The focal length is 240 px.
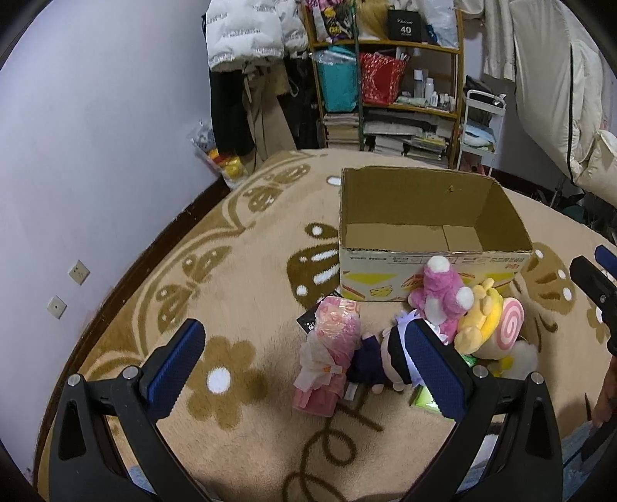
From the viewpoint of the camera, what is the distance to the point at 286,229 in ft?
1.318

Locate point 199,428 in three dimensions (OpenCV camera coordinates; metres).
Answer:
(-0.127, 0.212, 0.206)

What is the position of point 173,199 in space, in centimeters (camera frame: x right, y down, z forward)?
(-69.3, -27.8, 109.3)

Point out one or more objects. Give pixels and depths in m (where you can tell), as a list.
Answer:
- pink plastic-wrapped doll (331, 347): 0.234 m
- hanging white puffer jacket (251, 30)

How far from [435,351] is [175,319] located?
344mm

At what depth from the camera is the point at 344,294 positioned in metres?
0.291

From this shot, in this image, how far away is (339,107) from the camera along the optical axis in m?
0.964

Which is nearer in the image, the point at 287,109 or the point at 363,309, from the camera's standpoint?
the point at 363,309

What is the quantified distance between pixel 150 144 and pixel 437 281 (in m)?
1.207

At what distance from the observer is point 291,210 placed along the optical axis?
0.432 m

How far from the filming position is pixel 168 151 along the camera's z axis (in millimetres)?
964

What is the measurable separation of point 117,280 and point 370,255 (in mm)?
1206

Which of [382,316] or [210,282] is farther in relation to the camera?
[210,282]

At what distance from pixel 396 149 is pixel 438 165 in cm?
23.9

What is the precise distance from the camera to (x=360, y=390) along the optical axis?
0.228 meters

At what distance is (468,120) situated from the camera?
84.3cm

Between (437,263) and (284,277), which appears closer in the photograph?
(437,263)

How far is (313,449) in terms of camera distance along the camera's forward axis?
7.44 inches
